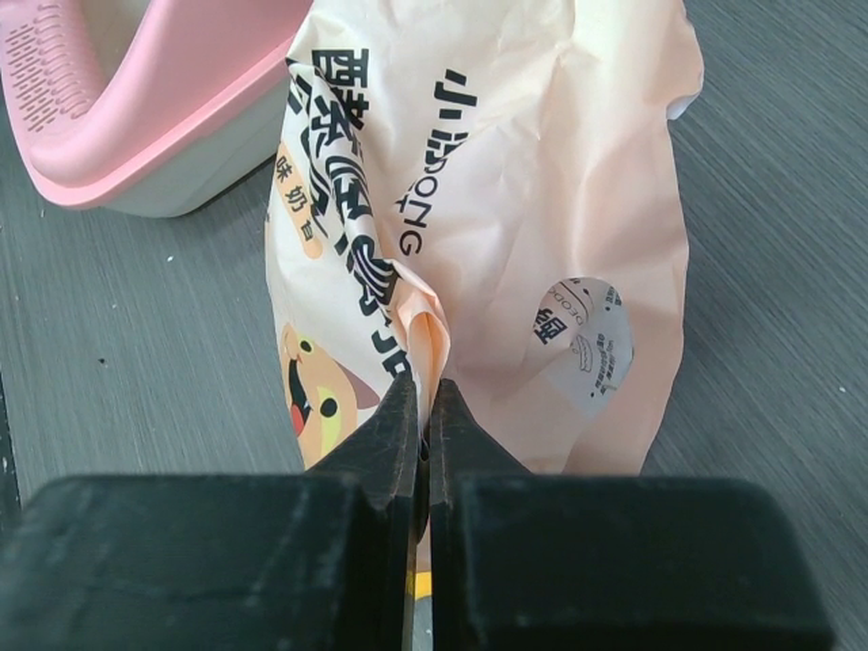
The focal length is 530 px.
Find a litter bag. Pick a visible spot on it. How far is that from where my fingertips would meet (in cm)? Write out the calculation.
Where the fingertips would meet: at (426, 389), depth ≈ 14.9 cm
Litter bag: at (475, 229), depth ≈ 15.0 cm
Forward = object depth - fingertip depth = 15.0 - 14.9 = 0.1 cm
Right of the fingertips ≈ 1.4 cm
Down from the fingertips ≈ -4.5 cm
Total distance = √(forward² + right² + down²) = √(0.1² + 1.4² + (-4.5)²) = 4.7 cm
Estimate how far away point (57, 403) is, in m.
0.421
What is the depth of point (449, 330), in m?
0.146
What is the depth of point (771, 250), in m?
0.279
